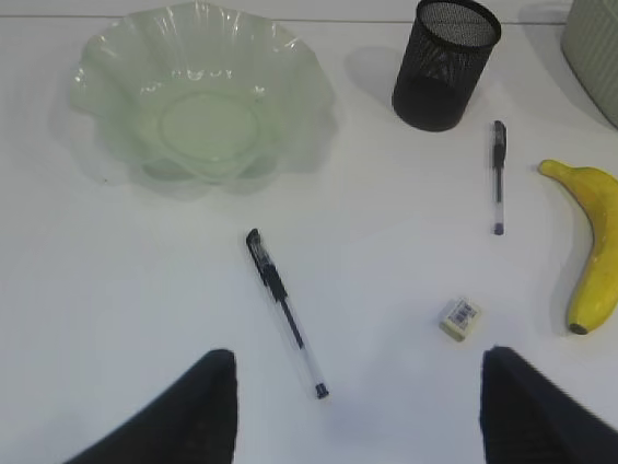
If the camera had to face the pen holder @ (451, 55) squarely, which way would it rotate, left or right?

right

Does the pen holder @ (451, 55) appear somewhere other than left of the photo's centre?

yes

